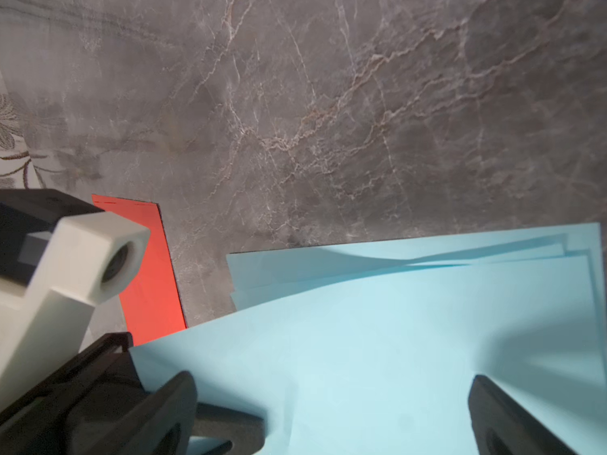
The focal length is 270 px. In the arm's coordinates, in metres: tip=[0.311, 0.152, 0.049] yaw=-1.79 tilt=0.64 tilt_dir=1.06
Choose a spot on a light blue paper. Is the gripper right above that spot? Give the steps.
Light blue paper: pixel (354, 374)
Going straight down, the gripper lands at: (379, 333)
Gap right in the picture: about -0.009 m
Gap up in the picture: about -0.023 m
Picture right, in the arm's axes = (cos(yaw), sin(yaw)) = (cos(-1.79), sin(-1.79)) = (-0.217, -0.976)
Picture up, in the arm's axes = (-sin(yaw), cos(yaw)) = (0.976, -0.217)
Move = gap right * picture right + gap up * picture up = -0.009 * (-0.217, -0.976) + (-0.023) * (0.976, -0.217) = (-0.020, 0.014) m
Goal = tip + move = (0.311, 0.152) + (-0.020, 0.014) = (0.291, 0.166) m
Length of the move = sqrt((-0.020)^2 + 0.014^2) = 0.024 m
Lined up (within 0.02 m)? 0.024 >= 0.02, so no
